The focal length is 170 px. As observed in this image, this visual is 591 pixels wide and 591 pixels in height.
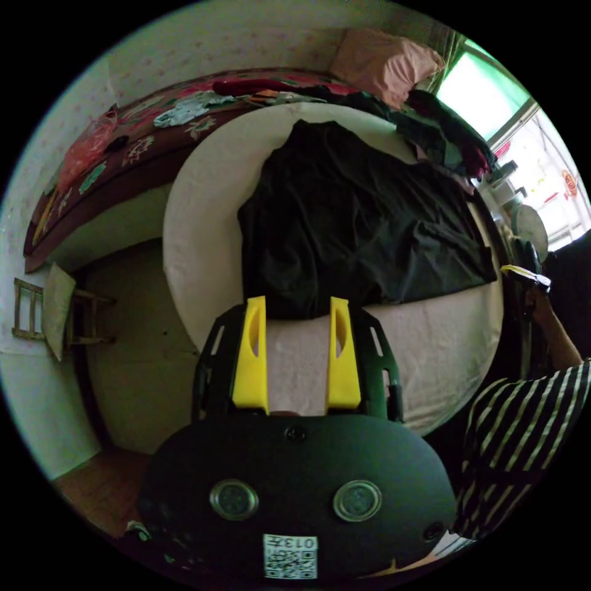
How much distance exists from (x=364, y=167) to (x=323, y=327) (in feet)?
1.115

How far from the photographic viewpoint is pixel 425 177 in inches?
12.73

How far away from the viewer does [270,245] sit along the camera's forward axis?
227mm

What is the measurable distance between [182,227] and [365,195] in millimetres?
324

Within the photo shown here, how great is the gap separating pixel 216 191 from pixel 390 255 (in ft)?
1.023

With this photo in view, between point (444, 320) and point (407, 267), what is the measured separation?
0.439ft

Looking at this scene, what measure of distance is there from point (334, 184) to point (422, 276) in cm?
23.2

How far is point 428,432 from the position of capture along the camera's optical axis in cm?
21.9

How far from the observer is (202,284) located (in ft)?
0.691

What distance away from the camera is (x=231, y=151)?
0.263 meters

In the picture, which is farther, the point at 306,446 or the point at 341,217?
the point at 341,217

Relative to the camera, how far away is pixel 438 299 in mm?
271

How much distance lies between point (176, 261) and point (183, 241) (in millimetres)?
33

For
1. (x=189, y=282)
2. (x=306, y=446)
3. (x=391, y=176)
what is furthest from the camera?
(x=391, y=176)

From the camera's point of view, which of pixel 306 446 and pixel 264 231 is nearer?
pixel 306 446

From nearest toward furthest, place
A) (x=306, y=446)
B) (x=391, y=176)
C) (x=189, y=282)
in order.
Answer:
(x=306, y=446)
(x=189, y=282)
(x=391, y=176)

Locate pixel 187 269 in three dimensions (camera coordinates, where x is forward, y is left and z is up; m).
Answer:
(0.211, 0.154, 0.042)

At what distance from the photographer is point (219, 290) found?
0.695ft

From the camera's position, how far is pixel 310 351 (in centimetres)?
21.8

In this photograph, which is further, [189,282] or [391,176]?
[391,176]

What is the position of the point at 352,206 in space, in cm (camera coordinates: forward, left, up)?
(26.6, -9.4, 16.1)

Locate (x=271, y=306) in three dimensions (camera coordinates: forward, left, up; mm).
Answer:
(212, 33, -8)

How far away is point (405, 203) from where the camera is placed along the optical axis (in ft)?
0.971
